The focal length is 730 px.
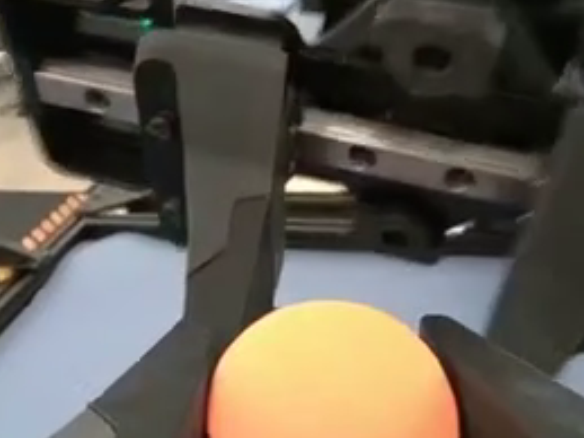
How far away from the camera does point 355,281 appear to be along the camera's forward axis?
55.9 centimetres

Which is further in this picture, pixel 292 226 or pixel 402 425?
pixel 292 226

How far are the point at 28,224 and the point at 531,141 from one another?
2755 millimetres

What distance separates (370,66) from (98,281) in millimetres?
485

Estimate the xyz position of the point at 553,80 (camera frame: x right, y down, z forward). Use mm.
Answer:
(50, -26, 142)

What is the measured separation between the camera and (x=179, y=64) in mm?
137

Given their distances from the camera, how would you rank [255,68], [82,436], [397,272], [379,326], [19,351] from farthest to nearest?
1. [397,272]
2. [19,351]
3. [255,68]
4. [379,326]
5. [82,436]

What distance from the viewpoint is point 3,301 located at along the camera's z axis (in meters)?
0.55

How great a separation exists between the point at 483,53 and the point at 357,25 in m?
0.03

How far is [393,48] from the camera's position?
0.14m

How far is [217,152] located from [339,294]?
41.6 centimetres

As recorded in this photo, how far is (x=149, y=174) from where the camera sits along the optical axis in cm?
16.6

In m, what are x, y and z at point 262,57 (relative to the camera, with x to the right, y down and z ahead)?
(-0.006, -0.029, 0.134)

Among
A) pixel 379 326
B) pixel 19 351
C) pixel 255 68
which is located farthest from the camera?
pixel 19 351

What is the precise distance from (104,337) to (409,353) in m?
0.46

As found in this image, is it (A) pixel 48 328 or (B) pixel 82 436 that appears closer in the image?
(B) pixel 82 436

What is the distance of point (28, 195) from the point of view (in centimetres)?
292.9

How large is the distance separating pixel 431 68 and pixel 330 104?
24 millimetres

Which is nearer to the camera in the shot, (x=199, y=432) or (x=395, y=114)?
(x=199, y=432)

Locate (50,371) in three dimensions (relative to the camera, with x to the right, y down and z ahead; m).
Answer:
(-0.166, 0.105, 0.492)

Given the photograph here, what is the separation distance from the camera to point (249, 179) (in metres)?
0.14

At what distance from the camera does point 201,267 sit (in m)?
0.13

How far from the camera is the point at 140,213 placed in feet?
2.18
